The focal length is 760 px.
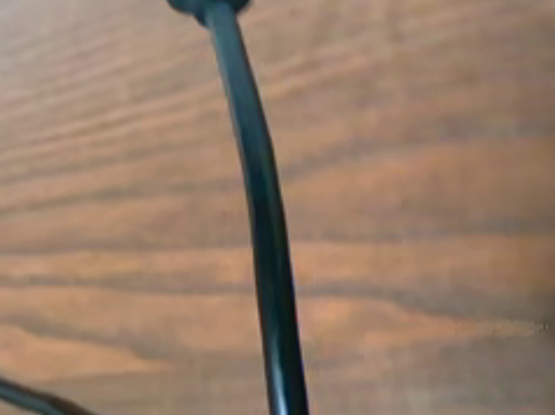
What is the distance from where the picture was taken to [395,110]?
0.663ft

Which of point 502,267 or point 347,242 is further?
point 347,242

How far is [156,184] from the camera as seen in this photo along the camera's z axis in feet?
0.787

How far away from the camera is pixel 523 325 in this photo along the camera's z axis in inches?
6.52

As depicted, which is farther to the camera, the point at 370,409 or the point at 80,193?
the point at 80,193

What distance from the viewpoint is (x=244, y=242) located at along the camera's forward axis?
0.214 m

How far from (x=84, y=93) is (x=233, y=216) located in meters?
0.090

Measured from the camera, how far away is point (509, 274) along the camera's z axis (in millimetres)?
171

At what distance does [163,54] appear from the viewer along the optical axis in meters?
0.259

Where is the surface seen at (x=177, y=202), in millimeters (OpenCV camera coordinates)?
(-31, -1, 233)

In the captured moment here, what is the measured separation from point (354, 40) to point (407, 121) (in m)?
0.033

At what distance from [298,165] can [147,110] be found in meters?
0.067

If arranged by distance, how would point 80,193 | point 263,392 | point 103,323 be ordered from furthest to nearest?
point 80,193 → point 103,323 → point 263,392

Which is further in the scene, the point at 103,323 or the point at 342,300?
the point at 103,323

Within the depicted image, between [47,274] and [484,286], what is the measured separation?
0.149m

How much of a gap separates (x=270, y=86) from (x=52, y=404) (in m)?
0.120

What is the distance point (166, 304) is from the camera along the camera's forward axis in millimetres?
222

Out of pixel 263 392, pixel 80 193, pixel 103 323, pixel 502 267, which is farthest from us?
pixel 80 193

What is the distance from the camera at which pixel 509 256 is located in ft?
0.567

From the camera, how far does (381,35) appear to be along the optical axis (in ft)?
0.698

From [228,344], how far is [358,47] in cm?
9.1

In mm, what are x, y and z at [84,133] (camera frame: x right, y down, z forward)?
(-67, -26, 267)

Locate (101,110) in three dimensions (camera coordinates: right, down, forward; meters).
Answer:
(-0.062, -0.034, 0.266)
